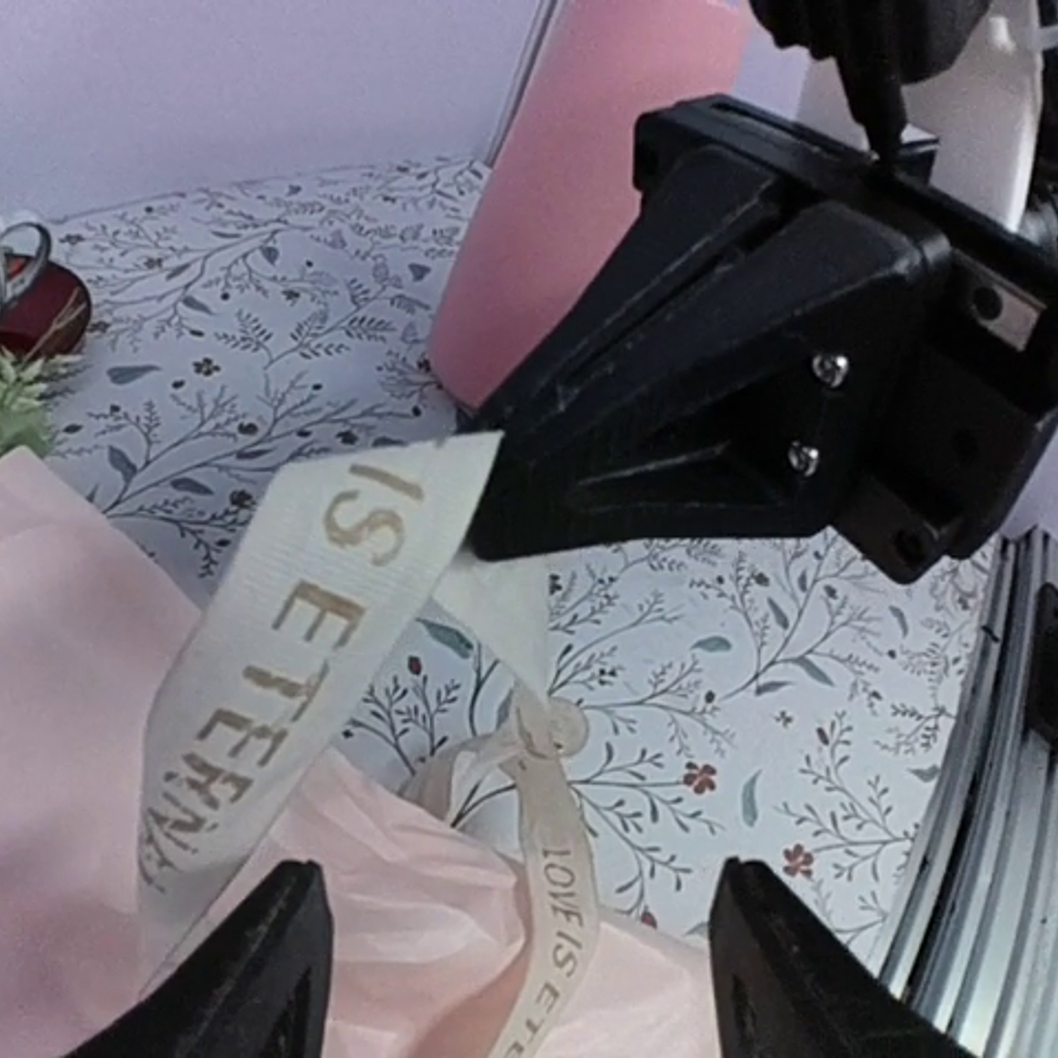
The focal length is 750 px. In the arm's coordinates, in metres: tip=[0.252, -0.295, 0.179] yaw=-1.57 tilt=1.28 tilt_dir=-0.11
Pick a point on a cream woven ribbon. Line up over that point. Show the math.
Cream woven ribbon: pixel (353, 541)
Going straight down, the gripper lands at: (384, 1007)
Gap right in the image ≈ -0.032 m
Gap up in the image ≈ 0.028 m
Image right, in the arm's axes = (cos(yaw), sin(yaw)) = (cos(-1.57), sin(-1.57)) = (0.001, -1.000)
Image up, in the arm's axes = (-sin(yaw), cos(yaw)) = (1.000, 0.001)
Move = gap right * image right + gap up * image up = -0.032 * (0.001, -1.000) + 0.028 * (1.000, 0.001) = (0.028, 0.032) m
Goal = tip + move = (0.252, -0.295) + (0.028, 0.032) = (0.280, -0.263) m
Length of the move = sqrt(0.028^2 + 0.032^2) = 0.043 m
Lined up before the move (within 0.02 m)? 0.043 >= 0.02, so no
